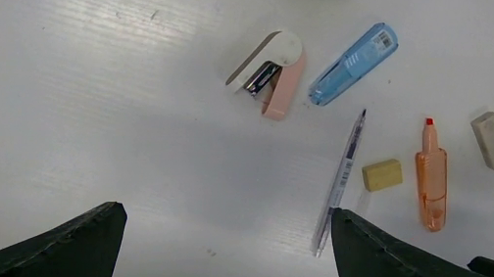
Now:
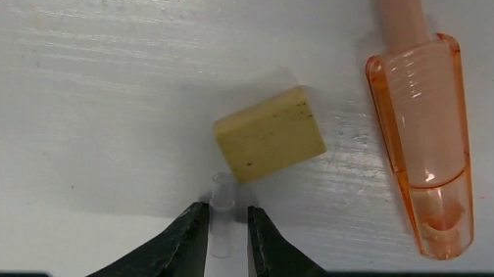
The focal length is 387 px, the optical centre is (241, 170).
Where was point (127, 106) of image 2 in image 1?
[333, 158]
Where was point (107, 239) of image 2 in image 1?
[303, 213]
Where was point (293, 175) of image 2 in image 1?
[383, 192]
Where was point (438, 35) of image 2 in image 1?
[440, 149]
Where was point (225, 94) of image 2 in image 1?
[368, 158]
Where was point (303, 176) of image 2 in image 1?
[387, 193]
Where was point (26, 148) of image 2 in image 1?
[288, 169]
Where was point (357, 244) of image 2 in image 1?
[400, 225]
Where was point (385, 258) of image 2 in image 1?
[410, 233]
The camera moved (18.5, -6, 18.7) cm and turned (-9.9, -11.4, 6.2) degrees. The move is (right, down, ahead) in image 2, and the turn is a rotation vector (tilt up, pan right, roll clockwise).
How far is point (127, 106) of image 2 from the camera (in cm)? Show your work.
Match in image 1: (333, 158)
Lens distortion: small
With the camera's turn undone = (333, 158) rotated by (9.9, 11.4, -6.2) degrees = (417, 71)
Parallax in x = 417 - 127 = 290 px
Pixels from centre = 417 - 241 = 176 px
Depth = (focal length · move right - pixels from centre · move ahead) / parallax = (387 · 18.5 - 176 · 18.7) / 290 = (7159.5 - 3291.2) / 290 = 3868.3 / 290 = 13.3 cm
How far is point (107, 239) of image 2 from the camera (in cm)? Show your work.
Match in image 1: (303, 213)
Lens distortion: small
With the camera's turn undone = (303, 213) rotated by (9.9, 11.4, -6.2) degrees = (386, 135)
Parallax in x = 386 - 107 = 279 px
Pixels from centre = 386 - 241 = 145 px
Depth = (focal length · move right - pixels from centre · move ahead) / parallax = (387 · 18.5 - 145 · 18.7) / 279 = (7159.5 - 2711.5) / 279 = 4448 / 279 = 15.9 cm
